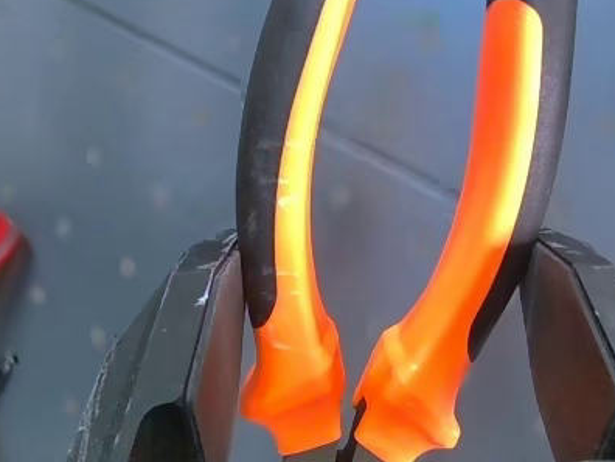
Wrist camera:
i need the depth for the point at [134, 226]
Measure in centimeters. 19.3 centimetres
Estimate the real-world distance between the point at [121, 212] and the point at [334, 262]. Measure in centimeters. 7.0 centimetres
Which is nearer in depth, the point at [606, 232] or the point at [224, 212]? the point at [606, 232]
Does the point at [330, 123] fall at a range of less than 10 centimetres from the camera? no
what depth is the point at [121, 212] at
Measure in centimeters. 19.3 centimetres
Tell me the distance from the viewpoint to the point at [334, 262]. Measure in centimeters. 17.3 centimetres
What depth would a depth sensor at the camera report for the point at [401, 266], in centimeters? 16.7 centimetres
